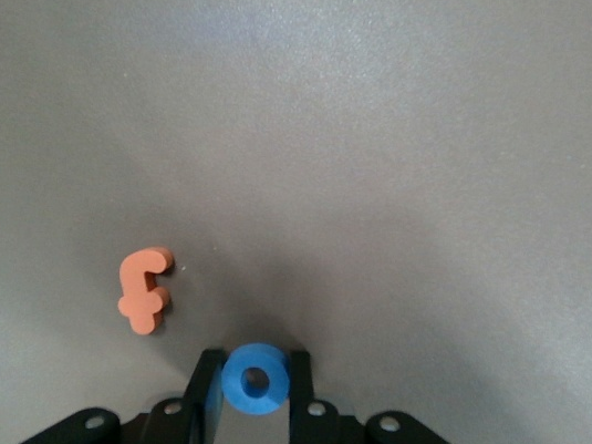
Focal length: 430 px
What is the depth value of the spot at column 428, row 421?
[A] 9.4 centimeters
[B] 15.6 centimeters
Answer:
B
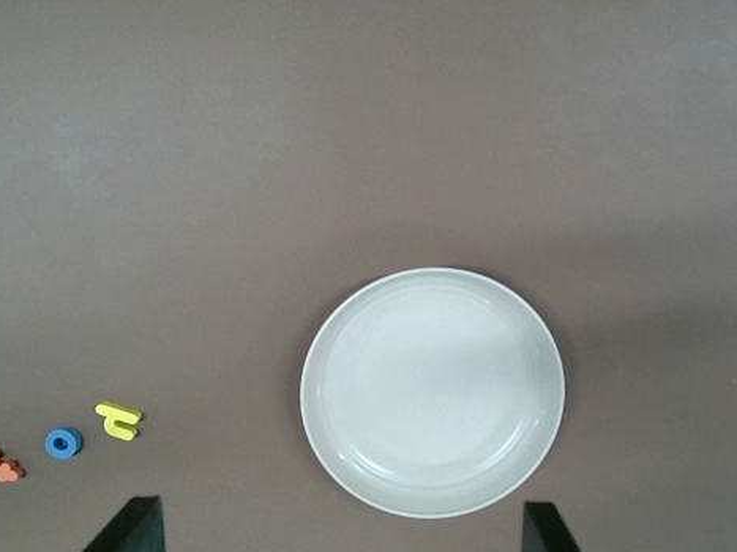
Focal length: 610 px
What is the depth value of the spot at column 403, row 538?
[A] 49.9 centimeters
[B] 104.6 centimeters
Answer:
A
